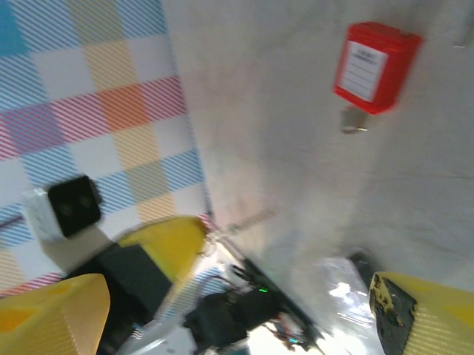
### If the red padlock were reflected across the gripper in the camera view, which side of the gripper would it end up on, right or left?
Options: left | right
left

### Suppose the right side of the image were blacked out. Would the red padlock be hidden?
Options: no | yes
yes

